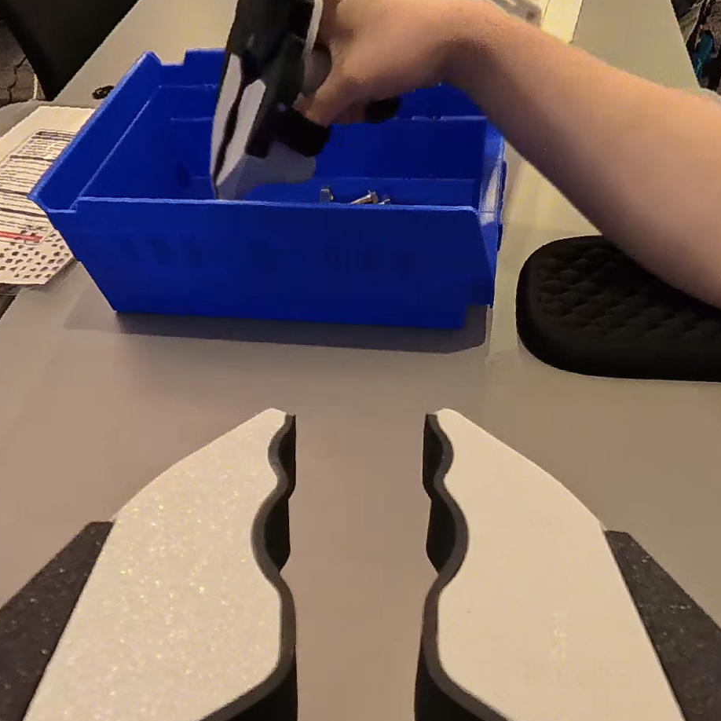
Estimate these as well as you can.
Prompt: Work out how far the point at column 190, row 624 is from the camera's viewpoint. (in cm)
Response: Roughly 7.3 cm from the viewpoint.

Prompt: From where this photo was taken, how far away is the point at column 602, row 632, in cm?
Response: It's about 7.3 cm away.

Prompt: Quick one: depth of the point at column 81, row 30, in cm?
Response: Roughly 116.9 cm from the viewpoint.

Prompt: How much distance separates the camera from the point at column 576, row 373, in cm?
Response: The camera is 40.9 cm from the point at column 576, row 373.

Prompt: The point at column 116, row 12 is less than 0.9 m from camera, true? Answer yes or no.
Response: No.

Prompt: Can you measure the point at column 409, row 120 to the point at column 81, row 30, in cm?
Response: approx 87.5 cm

